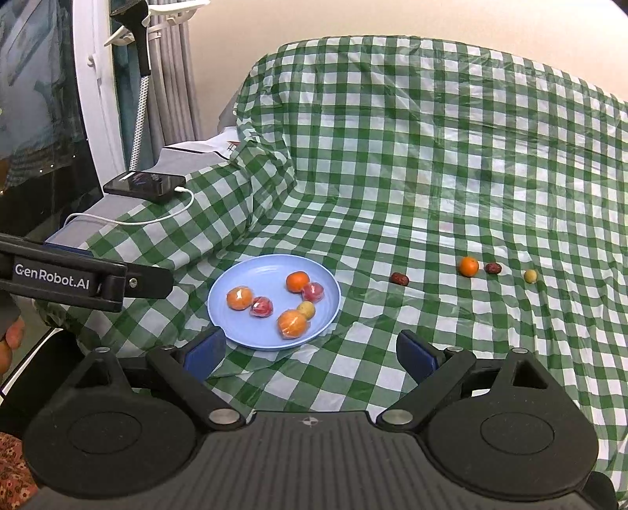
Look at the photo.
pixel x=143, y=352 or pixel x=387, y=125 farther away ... pixel x=387, y=125
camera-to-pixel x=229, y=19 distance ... 74 centimetres
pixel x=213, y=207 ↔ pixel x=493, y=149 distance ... 63 centimetres
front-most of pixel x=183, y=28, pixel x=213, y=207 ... pixel x=213, y=207
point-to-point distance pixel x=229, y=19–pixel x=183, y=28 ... 19 centimetres
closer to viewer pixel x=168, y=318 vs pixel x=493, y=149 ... pixel x=168, y=318
